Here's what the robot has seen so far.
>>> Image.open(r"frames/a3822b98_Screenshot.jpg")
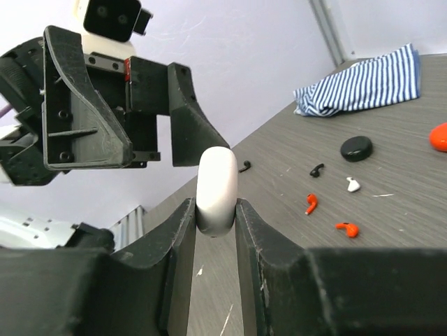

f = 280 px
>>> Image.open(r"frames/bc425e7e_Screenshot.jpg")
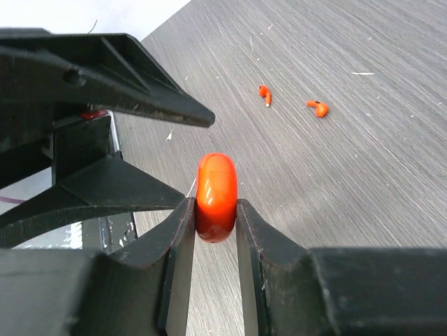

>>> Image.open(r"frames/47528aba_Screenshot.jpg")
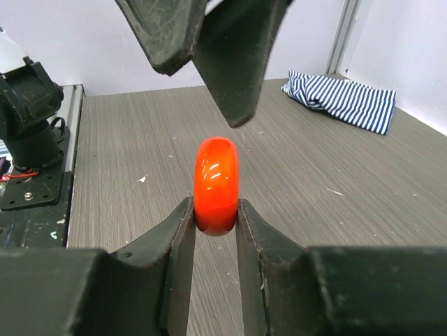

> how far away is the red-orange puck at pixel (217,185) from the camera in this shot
12.3 cm
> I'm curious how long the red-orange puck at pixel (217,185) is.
4.9 cm
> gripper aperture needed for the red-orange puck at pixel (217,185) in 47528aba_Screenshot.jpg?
2.1 cm
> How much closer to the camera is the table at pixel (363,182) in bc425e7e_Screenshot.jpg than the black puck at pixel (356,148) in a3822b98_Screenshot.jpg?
14.2 cm
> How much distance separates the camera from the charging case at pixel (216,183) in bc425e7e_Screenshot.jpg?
13.1 cm
